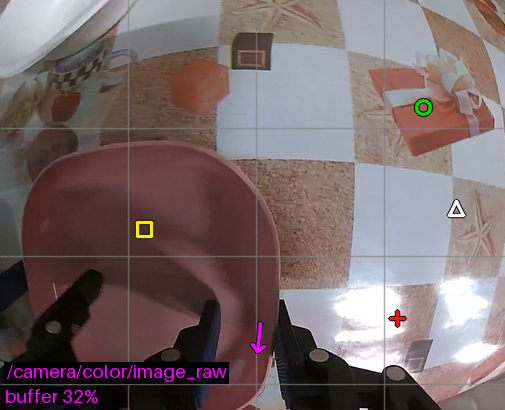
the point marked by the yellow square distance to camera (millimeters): 127
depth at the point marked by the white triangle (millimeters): 130
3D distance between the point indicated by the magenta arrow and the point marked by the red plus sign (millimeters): 95
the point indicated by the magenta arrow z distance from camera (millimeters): 119
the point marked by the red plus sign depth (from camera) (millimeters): 135
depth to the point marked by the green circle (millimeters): 127
